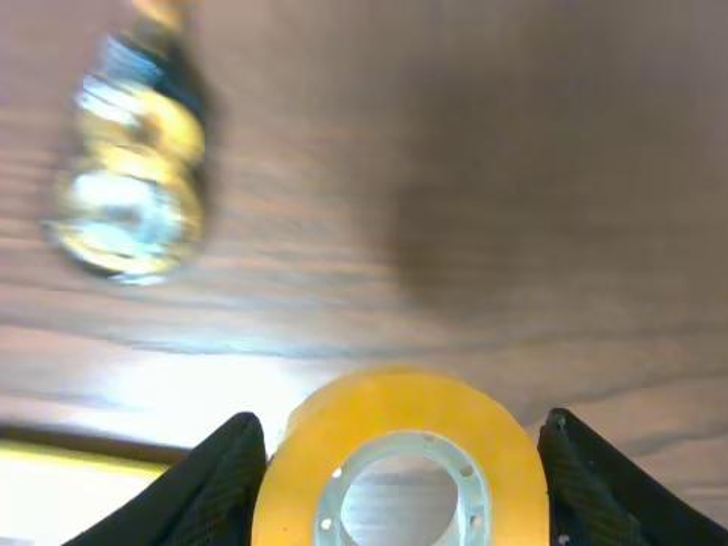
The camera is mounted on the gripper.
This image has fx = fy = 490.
Prompt: Which way and how far, horizontally and vertically, to line the fingers up with the yellow tape roll at (401, 402) (cm)? Return JSON. Positive means right and down.
Response: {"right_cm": 0.1, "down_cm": -1.7}

Prompt: In the wrist view, how should the gripper be shifted to sit in line with the marker at (35, 478) (cm)? Return JSON. Count right and down as positive.
Response: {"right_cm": -12.0, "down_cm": 6.0}

Prompt: Determine the axial distance between the fingertips and the marker at (35, 478). Use cm. Return JSON.
Response: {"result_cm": 4.7}

Prompt: For this image, determine the depth of the yellow tape roll at (401, 402). Use cm. Return JSON.
Response: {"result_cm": 8.2}

